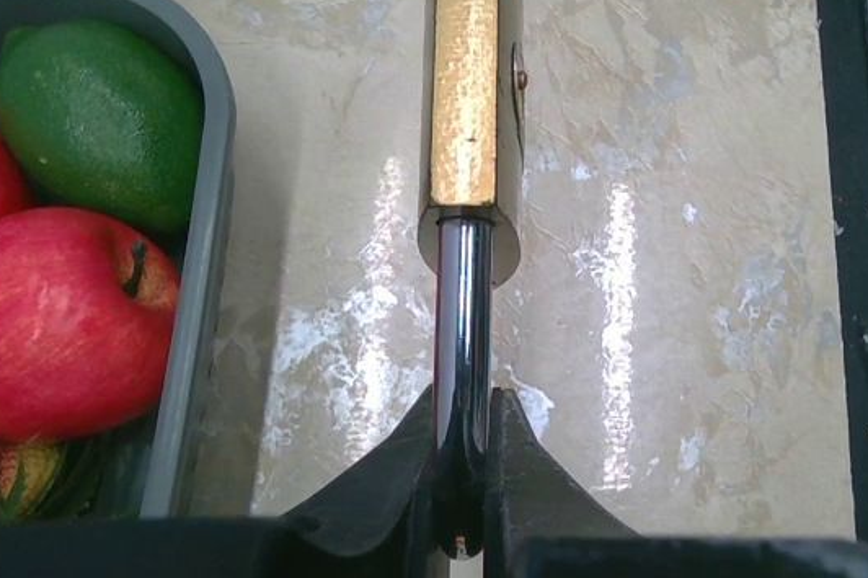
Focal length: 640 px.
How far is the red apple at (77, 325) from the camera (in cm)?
20.7
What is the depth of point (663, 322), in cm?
28.1
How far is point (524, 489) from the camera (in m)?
0.087
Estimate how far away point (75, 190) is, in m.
0.222
